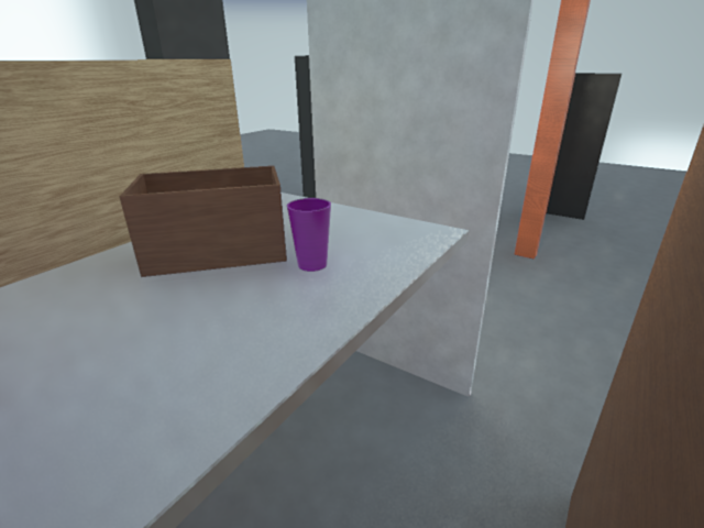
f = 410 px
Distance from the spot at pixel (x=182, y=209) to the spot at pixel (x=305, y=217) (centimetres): 20.2
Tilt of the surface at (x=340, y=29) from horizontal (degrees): 90
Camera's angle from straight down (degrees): 64
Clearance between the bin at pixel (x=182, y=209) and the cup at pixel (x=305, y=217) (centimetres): 1.3
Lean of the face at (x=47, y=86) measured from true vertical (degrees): 0
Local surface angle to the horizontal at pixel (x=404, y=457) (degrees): 0
